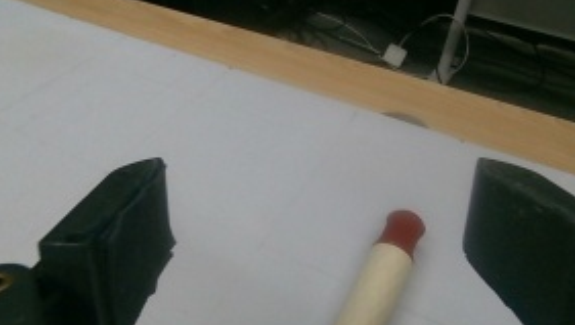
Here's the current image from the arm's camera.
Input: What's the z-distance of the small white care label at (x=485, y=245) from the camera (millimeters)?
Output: I'd need a view that shows the small white care label, and this one doesn't.
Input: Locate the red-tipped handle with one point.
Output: (x=361, y=323)
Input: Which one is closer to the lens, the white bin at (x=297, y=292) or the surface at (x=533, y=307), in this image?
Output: I can't tell, because I don't see any white bin.
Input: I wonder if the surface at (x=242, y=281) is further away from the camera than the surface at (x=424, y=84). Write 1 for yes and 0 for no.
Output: 0
